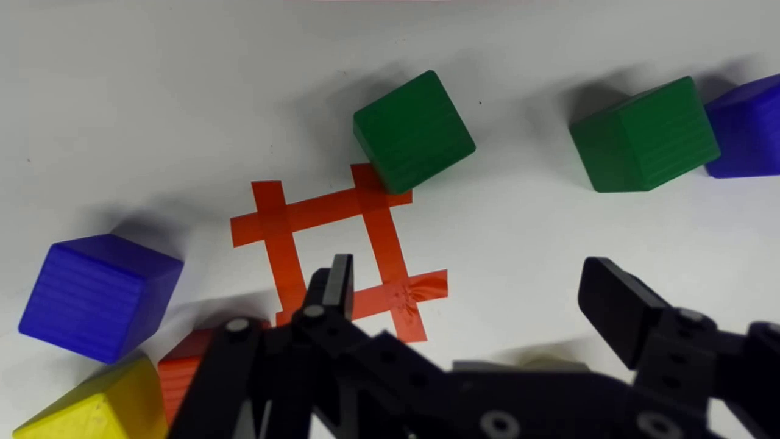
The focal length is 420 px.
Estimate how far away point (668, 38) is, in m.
0.281
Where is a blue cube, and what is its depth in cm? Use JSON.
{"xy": [104, 287], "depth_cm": 21.1}
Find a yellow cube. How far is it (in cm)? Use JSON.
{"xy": [109, 409], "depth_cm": 21.7}
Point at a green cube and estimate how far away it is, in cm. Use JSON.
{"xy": [412, 136], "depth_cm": 21.9}
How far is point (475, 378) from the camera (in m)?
0.083
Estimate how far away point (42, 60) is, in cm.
25.0
